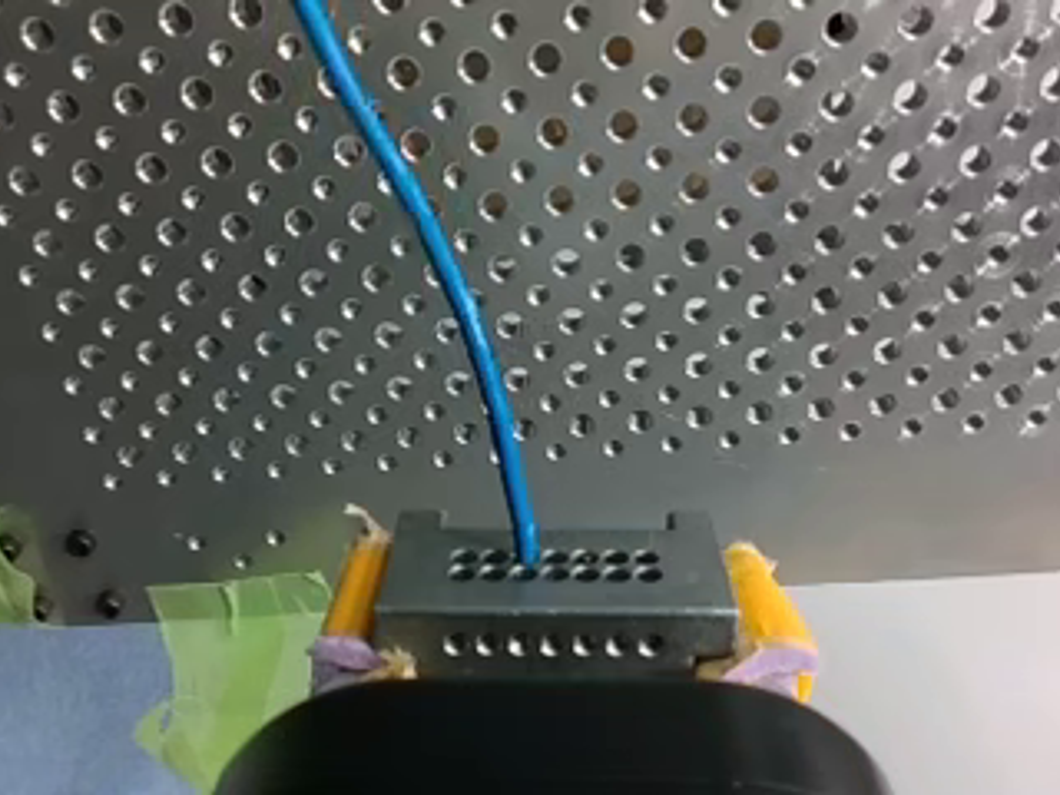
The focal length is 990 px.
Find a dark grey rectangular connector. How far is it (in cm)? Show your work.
Position in the image: (621, 607)
Endpoints: (383, 592), (730, 596)
Size in the image = √((730 - 383)² + (596 - 592)²) = 347 px
Actual size ≈ 3.9 cm
Distance = focal length × actual size / size in the image = 990 × 3.9 / 347 = 11.1 cm
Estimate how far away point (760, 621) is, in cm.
11.6
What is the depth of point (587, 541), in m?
0.120
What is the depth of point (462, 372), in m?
0.329
